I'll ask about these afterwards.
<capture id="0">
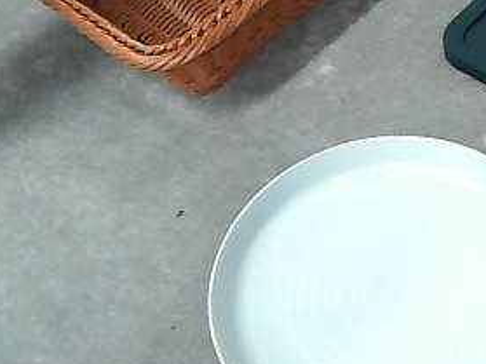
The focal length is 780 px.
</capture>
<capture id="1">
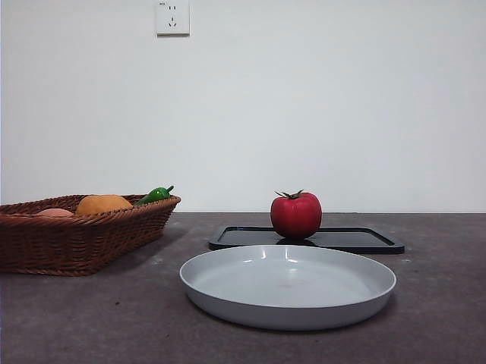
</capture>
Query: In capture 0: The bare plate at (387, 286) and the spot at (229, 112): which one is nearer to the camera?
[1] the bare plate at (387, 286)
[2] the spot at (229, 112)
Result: [1]
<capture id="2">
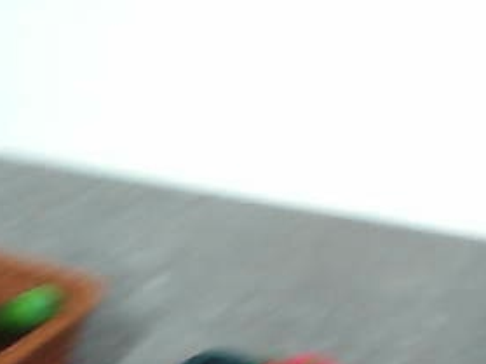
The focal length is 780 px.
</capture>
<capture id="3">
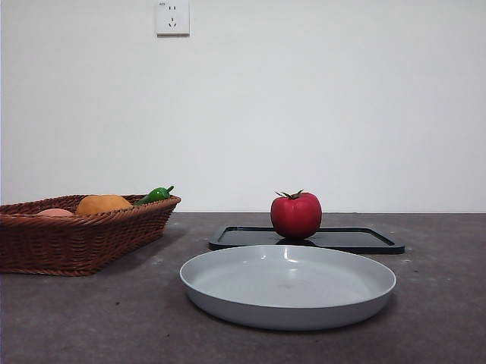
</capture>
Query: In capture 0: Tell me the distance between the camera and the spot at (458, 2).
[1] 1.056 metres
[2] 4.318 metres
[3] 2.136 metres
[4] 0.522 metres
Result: [4]
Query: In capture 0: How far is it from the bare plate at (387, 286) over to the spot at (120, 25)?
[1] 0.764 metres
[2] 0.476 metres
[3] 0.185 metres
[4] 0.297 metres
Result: [4]
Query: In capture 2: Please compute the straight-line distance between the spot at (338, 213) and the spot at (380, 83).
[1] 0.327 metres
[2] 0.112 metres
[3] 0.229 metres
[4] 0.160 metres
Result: [4]
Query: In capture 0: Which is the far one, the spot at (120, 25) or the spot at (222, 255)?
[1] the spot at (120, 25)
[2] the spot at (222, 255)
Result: [1]
